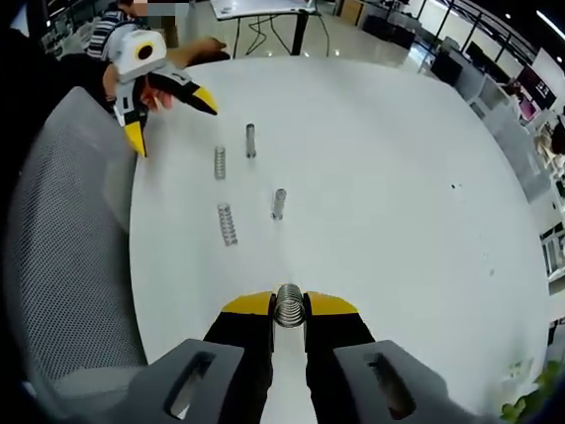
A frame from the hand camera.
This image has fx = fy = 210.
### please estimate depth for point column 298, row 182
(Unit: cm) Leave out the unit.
29.4

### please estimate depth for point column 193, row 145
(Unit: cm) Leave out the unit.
30.7

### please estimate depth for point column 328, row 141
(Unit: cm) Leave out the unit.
33.6

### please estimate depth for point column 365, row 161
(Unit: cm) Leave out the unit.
32.6

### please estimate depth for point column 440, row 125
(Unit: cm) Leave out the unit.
43.1

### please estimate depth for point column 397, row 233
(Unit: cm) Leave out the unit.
27.5

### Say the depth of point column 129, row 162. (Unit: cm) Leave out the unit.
29.0

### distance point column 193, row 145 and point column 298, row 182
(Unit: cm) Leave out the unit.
18.1

